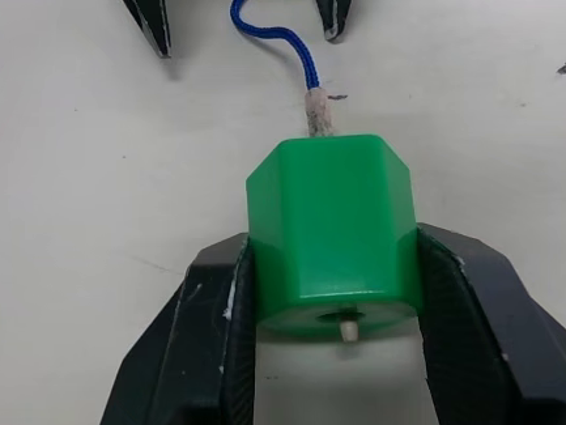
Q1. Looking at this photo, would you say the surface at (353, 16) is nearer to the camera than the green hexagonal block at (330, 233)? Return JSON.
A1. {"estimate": false}

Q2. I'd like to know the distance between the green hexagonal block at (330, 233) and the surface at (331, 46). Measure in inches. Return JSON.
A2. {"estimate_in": 2.4}

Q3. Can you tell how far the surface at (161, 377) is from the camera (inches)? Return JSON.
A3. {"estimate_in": 2.4}

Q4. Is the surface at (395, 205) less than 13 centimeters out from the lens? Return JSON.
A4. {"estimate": true}

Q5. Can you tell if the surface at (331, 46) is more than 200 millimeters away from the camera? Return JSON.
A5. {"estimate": false}

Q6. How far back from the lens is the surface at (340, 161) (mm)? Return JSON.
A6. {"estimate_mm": 87}

